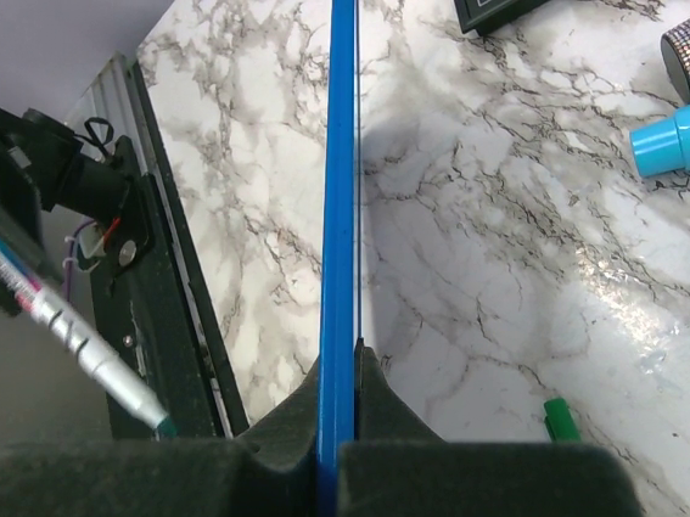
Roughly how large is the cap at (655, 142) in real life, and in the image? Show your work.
Actual size ≈ 2.5 cm
Opposite edges: (651, 124), (663, 172)
Size in the image = √((663 − 651)² + (172 − 124)²) = 49 px
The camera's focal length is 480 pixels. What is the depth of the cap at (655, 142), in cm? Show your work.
Distance from the camera = focal length × actual size / size in the image = 480 × 2.5 / 49 = 24.5 cm
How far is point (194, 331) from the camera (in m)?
0.433
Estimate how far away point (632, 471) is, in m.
0.224
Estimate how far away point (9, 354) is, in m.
0.623
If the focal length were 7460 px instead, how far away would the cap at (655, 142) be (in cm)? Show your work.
Distance from the camera = focal length × actual size / size in the image = 7460 × 2.5 / 49 = 380.6 cm
